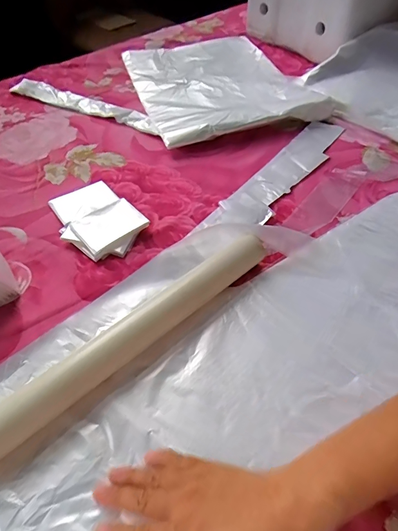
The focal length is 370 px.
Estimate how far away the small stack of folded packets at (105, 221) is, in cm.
49.8
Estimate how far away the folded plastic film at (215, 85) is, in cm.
74.8
